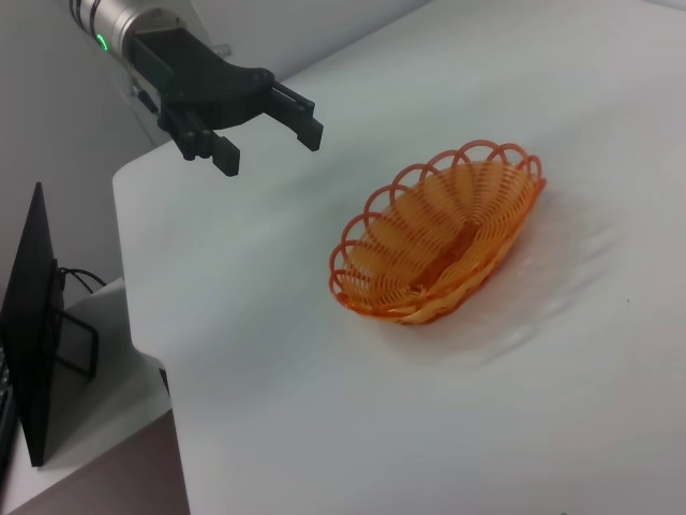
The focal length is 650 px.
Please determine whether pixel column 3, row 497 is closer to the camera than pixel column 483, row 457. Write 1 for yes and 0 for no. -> 0
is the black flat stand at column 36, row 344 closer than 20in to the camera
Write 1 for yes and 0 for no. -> 0
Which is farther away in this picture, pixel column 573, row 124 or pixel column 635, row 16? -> pixel column 635, row 16
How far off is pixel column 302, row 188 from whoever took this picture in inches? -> 25.9in
